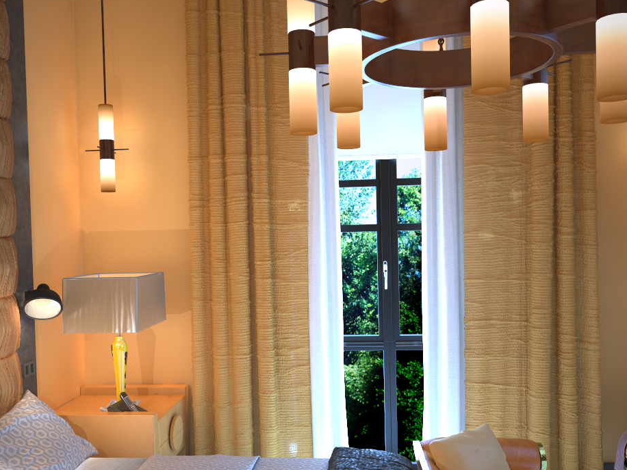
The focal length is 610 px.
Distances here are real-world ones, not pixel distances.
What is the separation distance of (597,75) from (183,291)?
2.91m

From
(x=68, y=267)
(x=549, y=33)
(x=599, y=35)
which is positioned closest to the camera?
(x=599, y=35)

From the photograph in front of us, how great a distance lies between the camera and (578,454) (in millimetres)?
3533

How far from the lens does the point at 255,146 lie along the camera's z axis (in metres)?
3.67

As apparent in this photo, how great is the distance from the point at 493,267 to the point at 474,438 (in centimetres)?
117

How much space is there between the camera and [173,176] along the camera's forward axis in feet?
12.8

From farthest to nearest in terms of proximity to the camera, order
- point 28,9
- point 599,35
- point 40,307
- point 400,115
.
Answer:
point 400,115 > point 28,9 > point 40,307 > point 599,35

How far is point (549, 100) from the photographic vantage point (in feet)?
11.6

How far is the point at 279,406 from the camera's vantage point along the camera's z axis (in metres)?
3.71

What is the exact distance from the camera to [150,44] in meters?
3.92

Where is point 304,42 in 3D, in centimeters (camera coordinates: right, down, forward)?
(-3, -60, 191)

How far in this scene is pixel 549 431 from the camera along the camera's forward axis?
11.6ft

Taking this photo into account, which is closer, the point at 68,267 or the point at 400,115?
the point at 68,267

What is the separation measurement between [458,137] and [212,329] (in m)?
1.91

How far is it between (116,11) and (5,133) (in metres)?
1.39

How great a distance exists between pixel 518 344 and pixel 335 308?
1.11 m

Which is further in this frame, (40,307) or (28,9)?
(28,9)

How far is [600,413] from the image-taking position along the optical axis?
3526mm

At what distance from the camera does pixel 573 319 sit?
352 centimetres

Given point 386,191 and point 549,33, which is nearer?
point 549,33

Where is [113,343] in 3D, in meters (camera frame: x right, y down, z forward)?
(-1.15, 0.62, 3.44)

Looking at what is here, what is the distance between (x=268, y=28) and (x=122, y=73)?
1.01 meters

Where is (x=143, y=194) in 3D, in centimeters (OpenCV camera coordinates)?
(-110, -26, 392)
